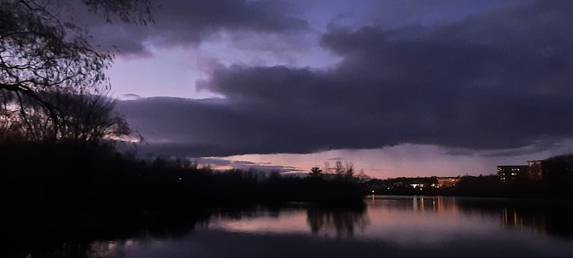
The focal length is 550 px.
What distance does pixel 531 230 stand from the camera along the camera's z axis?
31968 mm

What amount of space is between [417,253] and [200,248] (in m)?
8.42

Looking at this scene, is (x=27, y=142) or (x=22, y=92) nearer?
(x=22, y=92)

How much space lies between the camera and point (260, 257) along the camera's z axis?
62.7ft

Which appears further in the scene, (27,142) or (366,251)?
(366,251)

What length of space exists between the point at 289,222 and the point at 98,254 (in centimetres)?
2136

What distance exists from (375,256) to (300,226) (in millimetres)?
15541

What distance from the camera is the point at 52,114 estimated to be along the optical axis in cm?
868

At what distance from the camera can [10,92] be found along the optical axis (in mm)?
8517

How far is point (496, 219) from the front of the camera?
4346 centimetres

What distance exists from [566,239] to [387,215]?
25966mm

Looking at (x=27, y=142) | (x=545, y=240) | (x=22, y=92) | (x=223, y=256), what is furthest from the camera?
(x=545, y=240)

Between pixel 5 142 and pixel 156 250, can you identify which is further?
pixel 156 250

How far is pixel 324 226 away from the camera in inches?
1379

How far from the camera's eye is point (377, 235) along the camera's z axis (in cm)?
2894

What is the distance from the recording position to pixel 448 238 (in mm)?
27382

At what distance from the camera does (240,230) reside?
30853mm

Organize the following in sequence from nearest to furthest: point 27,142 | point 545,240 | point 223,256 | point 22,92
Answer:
point 22,92 → point 27,142 → point 223,256 → point 545,240

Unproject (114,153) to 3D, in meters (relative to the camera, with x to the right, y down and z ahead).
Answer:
(-11.58, 1.63, 37.94)

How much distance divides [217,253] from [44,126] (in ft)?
40.2

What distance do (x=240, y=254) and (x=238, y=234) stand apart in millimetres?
8567

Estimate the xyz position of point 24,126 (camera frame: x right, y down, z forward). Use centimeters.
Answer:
(-423, -4, 914)

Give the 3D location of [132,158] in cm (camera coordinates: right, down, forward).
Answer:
(-1296, 247, 4730)
